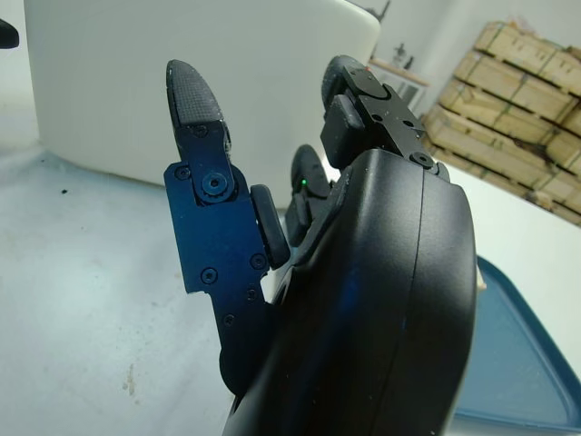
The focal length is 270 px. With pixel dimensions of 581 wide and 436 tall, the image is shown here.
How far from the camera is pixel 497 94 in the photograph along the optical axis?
98.96 inches

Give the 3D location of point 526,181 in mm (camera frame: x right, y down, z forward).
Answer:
(2301, -318, 2554)

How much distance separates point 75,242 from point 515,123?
3414 mm

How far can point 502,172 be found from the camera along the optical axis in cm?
261.4

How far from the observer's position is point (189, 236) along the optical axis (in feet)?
0.234

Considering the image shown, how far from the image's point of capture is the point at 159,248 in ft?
0.598

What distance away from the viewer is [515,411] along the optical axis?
0.184 m

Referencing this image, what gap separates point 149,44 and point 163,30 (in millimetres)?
12

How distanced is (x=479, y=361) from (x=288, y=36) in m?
0.269

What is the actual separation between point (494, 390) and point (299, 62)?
10.40 inches

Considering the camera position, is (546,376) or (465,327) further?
(546,376)

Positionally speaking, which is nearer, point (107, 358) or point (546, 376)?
point (107, 358)

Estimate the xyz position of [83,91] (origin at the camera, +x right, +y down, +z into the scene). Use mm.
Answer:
(-126, -78, 171)

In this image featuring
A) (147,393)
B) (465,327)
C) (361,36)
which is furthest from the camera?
(361,36)

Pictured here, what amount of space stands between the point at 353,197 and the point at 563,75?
3.526 m

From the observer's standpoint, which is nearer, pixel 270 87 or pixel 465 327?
pixel 465 327

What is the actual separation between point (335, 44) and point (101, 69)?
0.472 feet

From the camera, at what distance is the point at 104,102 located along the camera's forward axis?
17.5cm

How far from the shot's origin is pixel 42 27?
15.1 cm

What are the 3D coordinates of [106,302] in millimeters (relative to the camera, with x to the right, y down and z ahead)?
(-95, 47, 146)

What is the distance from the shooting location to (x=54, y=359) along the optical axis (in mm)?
121

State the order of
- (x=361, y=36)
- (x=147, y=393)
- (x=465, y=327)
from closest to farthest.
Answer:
(x=465, y=327), (x=147, y=393), (x=361, y=36)

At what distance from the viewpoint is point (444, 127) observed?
2.685 meters
